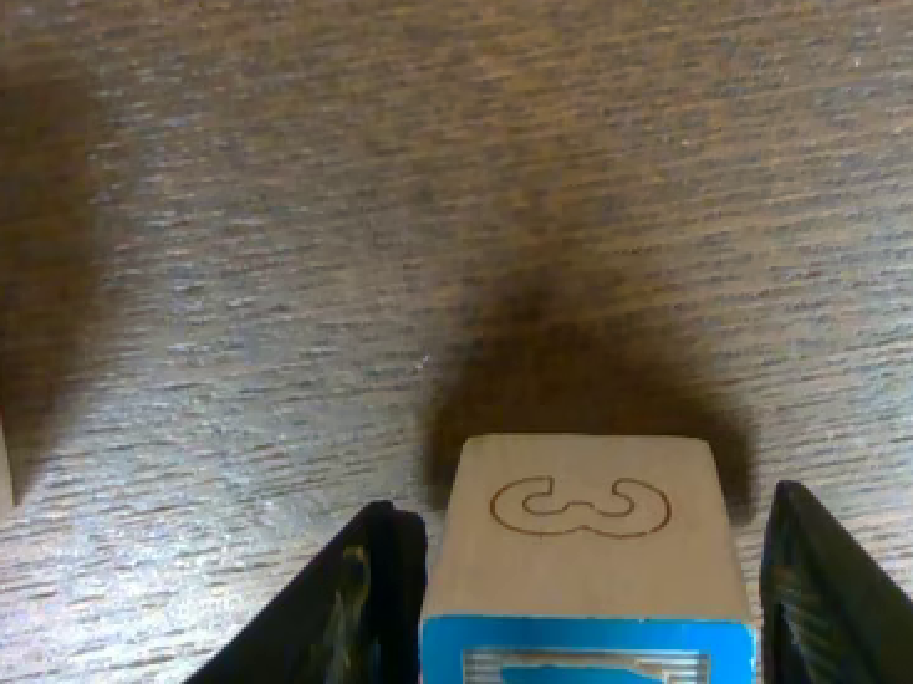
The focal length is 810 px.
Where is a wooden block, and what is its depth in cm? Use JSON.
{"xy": [588, 583], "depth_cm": 7.7}
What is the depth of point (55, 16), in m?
0.086
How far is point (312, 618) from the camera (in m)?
0.068
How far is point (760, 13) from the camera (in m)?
0.084
